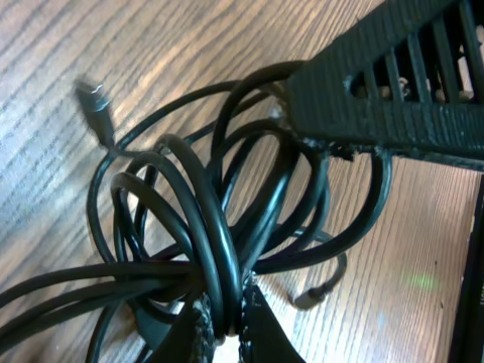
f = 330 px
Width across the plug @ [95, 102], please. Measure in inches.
0.5 inches

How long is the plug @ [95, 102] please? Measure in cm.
3.7 centimetres

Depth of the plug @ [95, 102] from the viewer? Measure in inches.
6.8 inches

